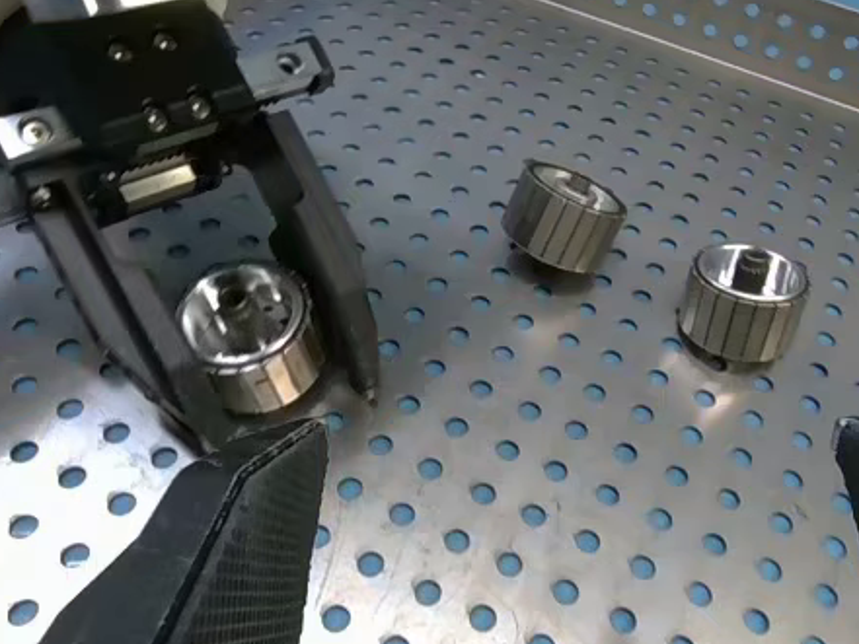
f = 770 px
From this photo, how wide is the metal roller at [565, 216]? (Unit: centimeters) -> 3.5 cm.
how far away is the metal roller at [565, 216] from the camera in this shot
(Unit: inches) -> 9.3 in.
